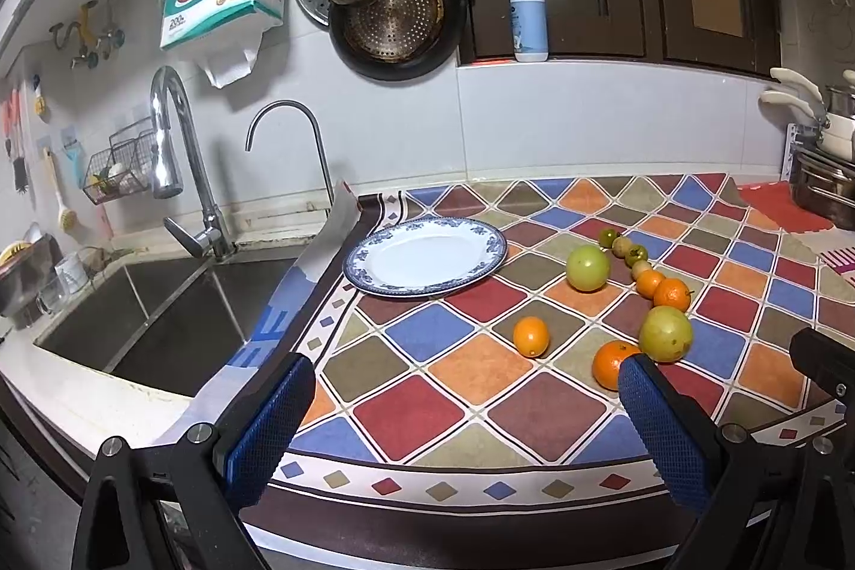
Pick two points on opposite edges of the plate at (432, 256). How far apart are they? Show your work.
Physical size: about 21.4 cm
Opposite edges: (345, 274), (505, 240)
Size in the image = sqrt((505 - 345)^2 + (274 - 240)^2) = 164 px
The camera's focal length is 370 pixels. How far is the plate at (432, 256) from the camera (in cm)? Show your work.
Distance = focal length * physical size / size in the image = 370 * 21.4 / 164 = 48.3 cm
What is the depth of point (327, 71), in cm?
55.2
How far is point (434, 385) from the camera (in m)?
0.291
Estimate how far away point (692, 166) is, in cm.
61.2
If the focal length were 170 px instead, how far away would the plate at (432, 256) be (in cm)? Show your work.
Distance = focal length * physical size / size in the image = 170 * 21.4 / 164 = 22.2 cm
